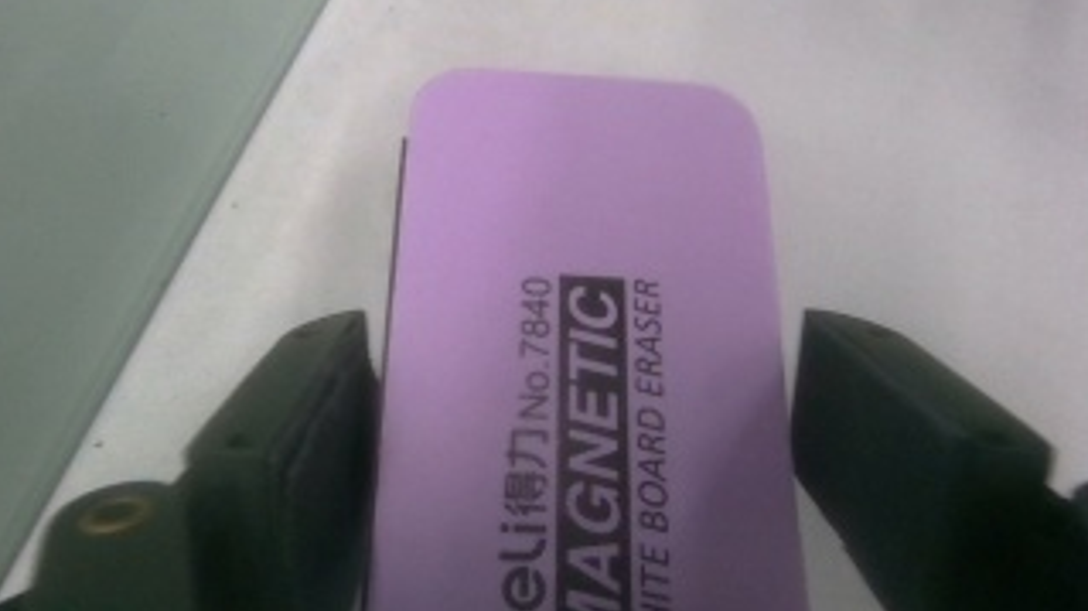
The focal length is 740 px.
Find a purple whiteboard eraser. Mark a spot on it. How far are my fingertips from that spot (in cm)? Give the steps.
Where the fingertips would meet: pixel (575, 367), depth: about 11.4 cm
Purple whiteboard eraser: pixel (588, 599), depth: about 7.3 cm
Forward = object depth - fingertip depth = 7.3 - 11.4 = -4.1 cm
Right of the fingertips: about -0.2 cm
Down from the fingertips: about 2.0 cm
Distance = sqrt(forward^2 + right^2 + down^2) = sqrt((-4.1)^2 + (-0.2)^2 + 2.0^2) = 4.6 cm
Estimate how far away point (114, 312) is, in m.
0.111
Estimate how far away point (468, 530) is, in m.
0.074
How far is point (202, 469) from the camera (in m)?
0.064
